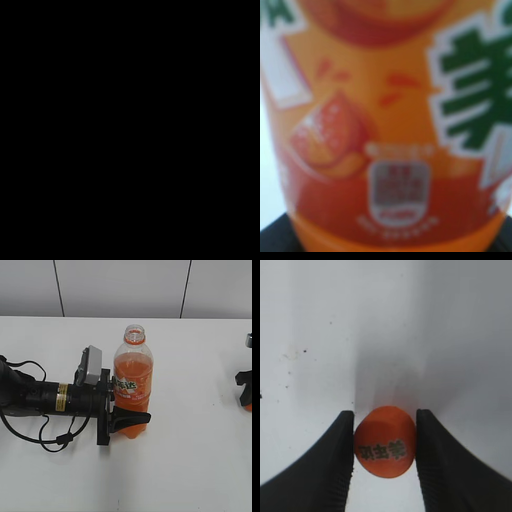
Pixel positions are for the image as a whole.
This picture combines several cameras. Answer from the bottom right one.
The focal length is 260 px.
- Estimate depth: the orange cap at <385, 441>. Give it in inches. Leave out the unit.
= 4.5
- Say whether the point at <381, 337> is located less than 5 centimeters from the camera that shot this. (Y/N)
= N
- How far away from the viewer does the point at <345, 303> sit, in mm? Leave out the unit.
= 118
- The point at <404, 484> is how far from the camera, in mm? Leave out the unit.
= 141
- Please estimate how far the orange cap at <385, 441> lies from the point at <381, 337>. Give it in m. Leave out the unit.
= 0.047
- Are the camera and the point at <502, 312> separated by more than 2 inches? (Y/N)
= Y
